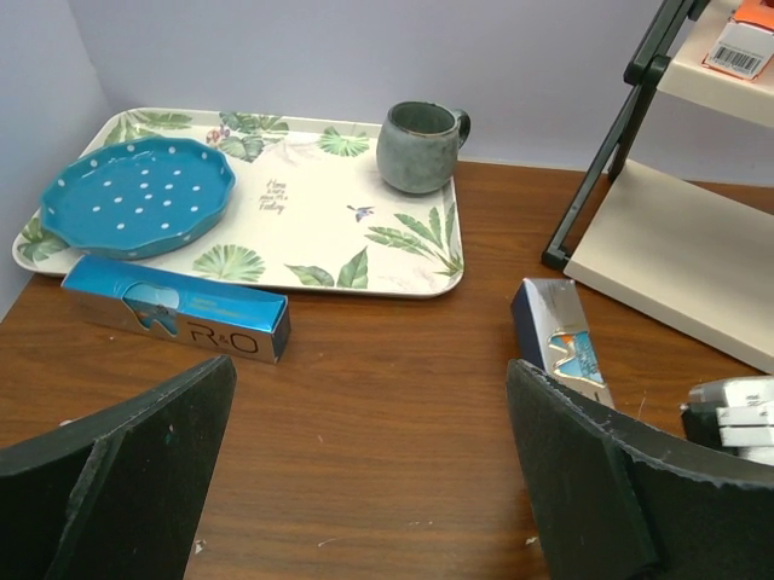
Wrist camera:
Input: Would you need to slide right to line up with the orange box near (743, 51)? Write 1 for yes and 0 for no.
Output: 1
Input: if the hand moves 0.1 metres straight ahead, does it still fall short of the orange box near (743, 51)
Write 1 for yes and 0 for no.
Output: 1
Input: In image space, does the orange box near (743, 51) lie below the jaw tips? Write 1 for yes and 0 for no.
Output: 0
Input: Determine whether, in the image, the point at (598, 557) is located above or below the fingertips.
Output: below
